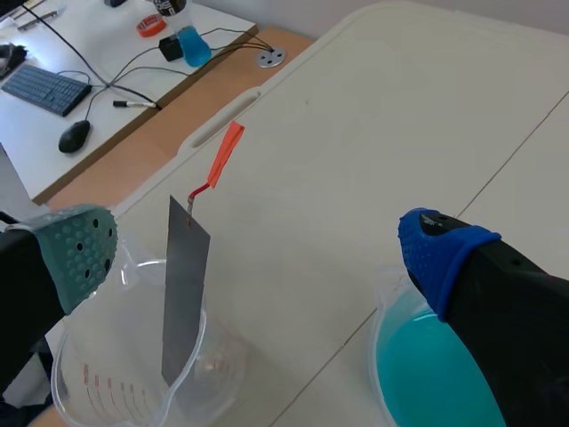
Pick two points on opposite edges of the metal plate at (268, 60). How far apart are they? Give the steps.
True size ≈ 6.9 cm
Edges: (257, 62), (285, 52)
Size in the image = √((285 - 257)² + (62 - 52)²) = 30 px
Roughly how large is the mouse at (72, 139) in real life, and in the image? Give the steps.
True size ≈ 9.5 cm
Edges: (60, 151), (89, 123)
Size in the image = √((89 - 60)² + (151 - 123)²) = 40 px
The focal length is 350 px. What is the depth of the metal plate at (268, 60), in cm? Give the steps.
Depth = focal length × true size / size in the image = 350 × 6.9 / 30 = 80.5 cm
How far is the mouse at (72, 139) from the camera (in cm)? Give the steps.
Depth = focal length × true size / size in the image = 350 × 9.5 / 40 = 83.1 cm
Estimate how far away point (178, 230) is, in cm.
18.5
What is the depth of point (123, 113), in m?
0.845
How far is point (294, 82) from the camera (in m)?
0.403
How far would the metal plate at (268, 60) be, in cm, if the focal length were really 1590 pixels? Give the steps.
Depth = focal length × true size / size in the image = 1590 × 6.9 / 30 = 365.7 cm
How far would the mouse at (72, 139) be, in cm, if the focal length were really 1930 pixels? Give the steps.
Depth = focal length × true size / size in the image = 1930 × 9.5 / 40 = 458.4 cm
